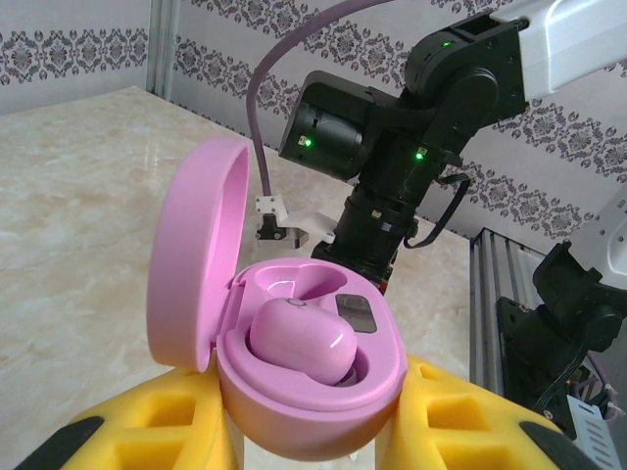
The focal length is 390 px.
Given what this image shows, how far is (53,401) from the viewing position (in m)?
0.28

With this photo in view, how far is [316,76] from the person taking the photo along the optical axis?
275mm

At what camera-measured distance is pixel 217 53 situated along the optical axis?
0.75 meters

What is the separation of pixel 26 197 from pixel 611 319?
2.039ft

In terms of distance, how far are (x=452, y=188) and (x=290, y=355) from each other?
705 millimetres

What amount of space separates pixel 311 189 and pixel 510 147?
0.34m

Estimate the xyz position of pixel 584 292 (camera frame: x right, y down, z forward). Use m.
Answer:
(0.269, 0.052, 0.369)

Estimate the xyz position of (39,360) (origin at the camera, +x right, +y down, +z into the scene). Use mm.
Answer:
(-207, 95, 295)

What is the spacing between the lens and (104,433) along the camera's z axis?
0.186 ft

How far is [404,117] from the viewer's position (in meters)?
0.27

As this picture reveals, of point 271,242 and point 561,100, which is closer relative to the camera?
point 271,242

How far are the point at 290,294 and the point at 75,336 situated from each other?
29.6cm

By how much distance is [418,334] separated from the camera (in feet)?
1.46

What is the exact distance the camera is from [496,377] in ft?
1.39

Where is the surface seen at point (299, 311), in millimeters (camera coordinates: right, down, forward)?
(-1, 14, 74)

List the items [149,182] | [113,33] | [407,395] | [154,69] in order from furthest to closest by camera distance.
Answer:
[154,69]
[113,33]
[149,182]
[407,395]

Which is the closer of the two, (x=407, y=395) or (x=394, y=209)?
(x=407, y=395)

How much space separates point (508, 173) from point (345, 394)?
70.5 cm

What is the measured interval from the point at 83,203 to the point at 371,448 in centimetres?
40.6

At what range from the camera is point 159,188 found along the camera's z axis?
51.9 centimetres

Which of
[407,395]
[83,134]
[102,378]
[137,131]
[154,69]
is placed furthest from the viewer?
[154,69]

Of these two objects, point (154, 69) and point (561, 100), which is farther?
point (154, 69)

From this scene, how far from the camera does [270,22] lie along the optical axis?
2.265 feet
